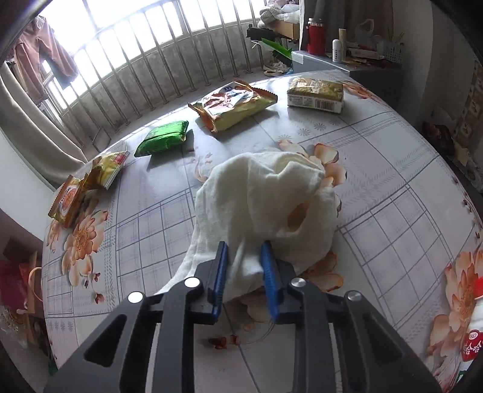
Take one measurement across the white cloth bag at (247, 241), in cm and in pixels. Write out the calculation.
True span ≈ 9.3 cm
Edges: (241, 295), (258, 152)
Apparent span = √((258 - 241)² + (295 - 152)²) = 144 px
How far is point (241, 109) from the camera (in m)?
0.210
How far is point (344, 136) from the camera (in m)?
0.177
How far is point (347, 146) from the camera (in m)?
0.169
